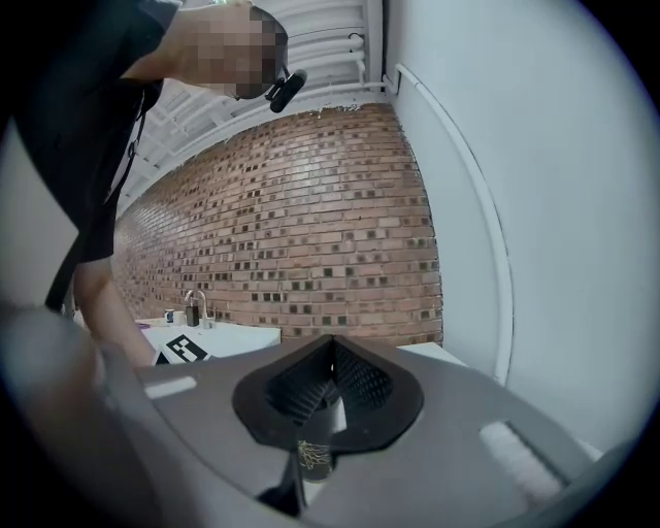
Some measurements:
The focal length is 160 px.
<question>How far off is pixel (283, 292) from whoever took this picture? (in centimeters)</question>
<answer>78.2 cm</answer>
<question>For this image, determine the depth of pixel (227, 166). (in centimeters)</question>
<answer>101.4 cm</answer>
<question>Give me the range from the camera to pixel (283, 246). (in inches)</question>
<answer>32.3 in</answer>
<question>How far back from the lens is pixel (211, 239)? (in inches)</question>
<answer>35.9 in</answer>
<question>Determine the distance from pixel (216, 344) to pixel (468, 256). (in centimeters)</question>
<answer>115.0 cm</answer>
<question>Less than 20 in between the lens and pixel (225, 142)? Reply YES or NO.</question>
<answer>NO</answer>
